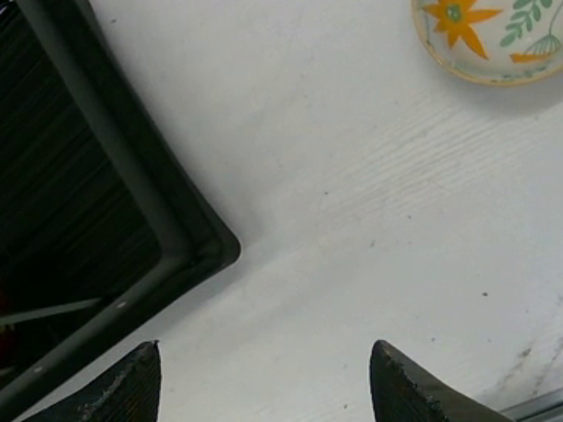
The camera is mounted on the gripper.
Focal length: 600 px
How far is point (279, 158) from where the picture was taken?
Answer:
About 18.9 in.
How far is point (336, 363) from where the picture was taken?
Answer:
About 18.0 in.
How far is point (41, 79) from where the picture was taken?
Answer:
About 20.9 in.
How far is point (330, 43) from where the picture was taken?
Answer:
About 18.5 in.
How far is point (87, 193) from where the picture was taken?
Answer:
About 20.1 in.
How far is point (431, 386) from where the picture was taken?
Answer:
About 4.3 in.
